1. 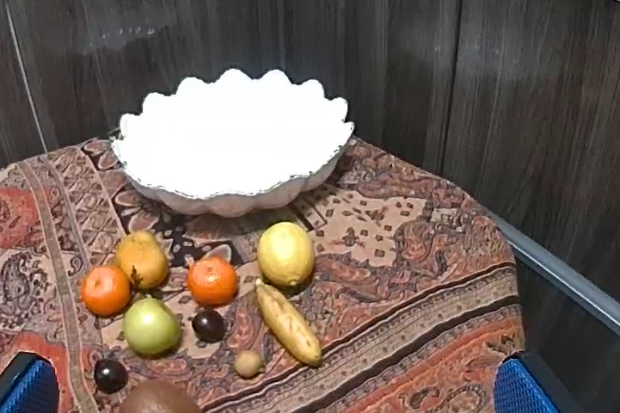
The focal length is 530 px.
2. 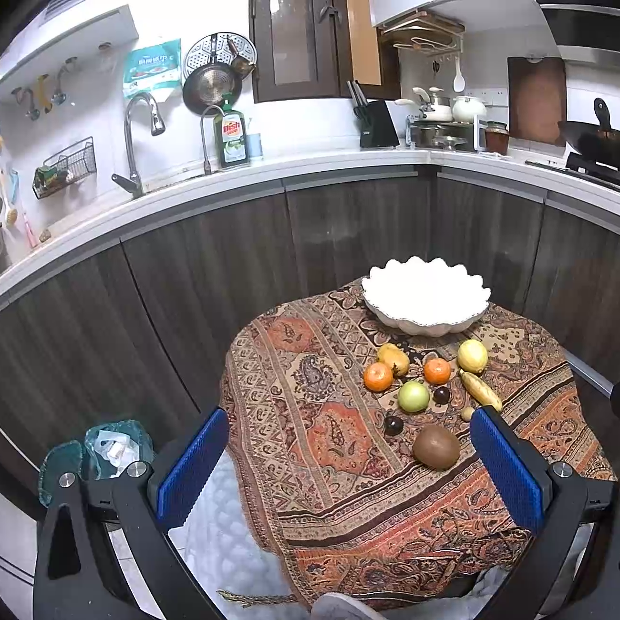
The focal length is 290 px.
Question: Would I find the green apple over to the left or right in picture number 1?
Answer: left

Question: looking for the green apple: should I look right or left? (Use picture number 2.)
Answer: right

